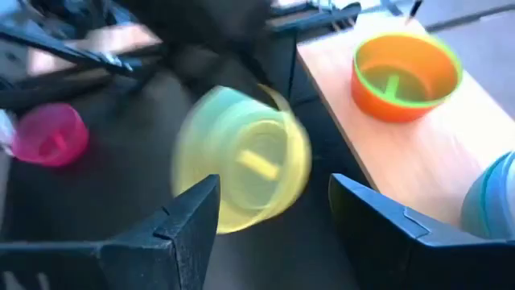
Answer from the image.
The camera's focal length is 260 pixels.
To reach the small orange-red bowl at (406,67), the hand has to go right.
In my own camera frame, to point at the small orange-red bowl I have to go up.
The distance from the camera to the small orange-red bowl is thirteen inches.
